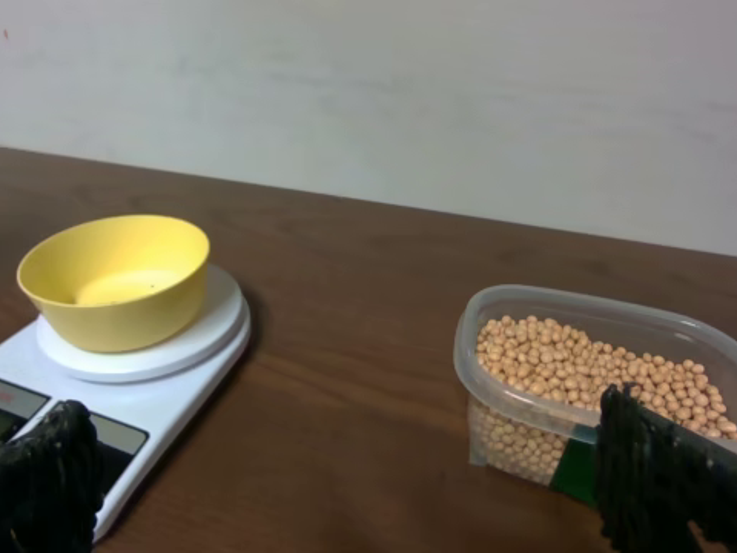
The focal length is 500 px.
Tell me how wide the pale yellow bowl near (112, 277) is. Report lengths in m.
0.111m
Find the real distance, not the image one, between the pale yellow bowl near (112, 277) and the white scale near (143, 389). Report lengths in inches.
4.1in
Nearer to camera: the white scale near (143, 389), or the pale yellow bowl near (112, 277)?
the white scale
